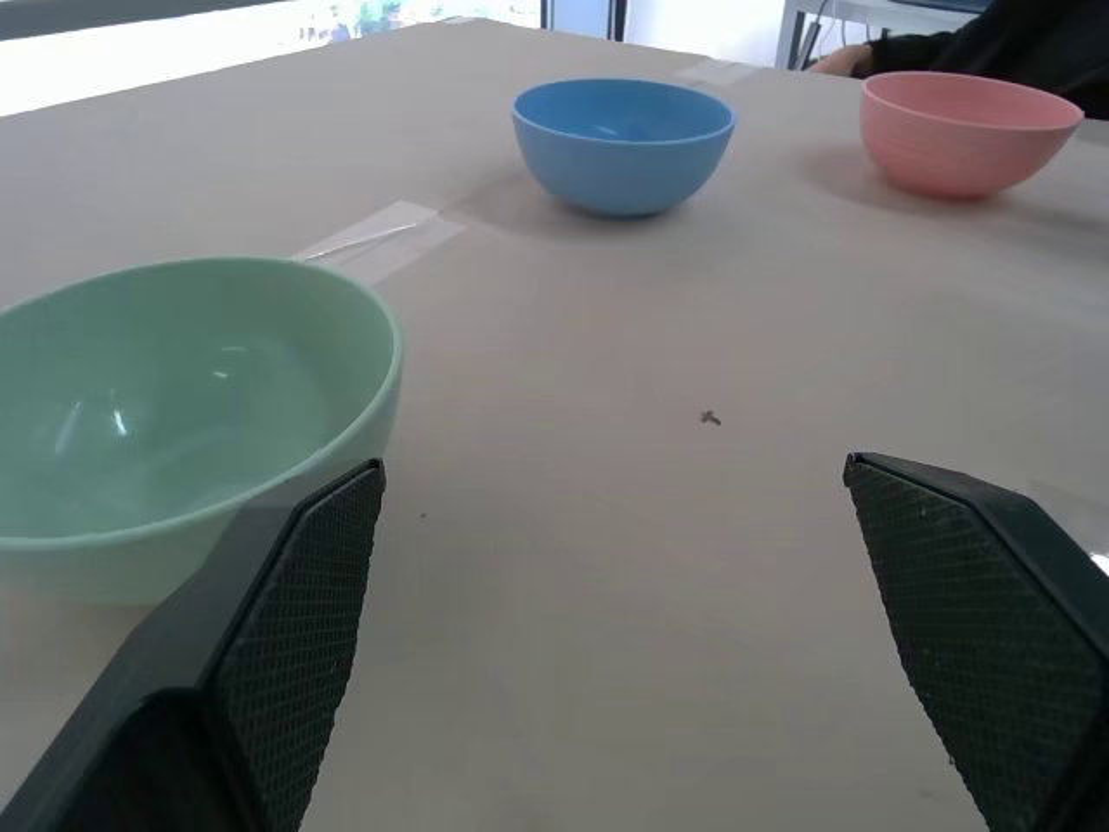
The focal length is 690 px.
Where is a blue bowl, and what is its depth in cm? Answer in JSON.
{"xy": [664, 148], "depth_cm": 36.0}
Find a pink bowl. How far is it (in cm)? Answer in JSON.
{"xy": [953, 137], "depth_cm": 40.5}
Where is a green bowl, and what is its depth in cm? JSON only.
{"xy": [170, 390], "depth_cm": 24.3}
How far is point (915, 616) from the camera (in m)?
0.09
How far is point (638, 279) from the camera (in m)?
0.35
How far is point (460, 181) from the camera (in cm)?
45.8
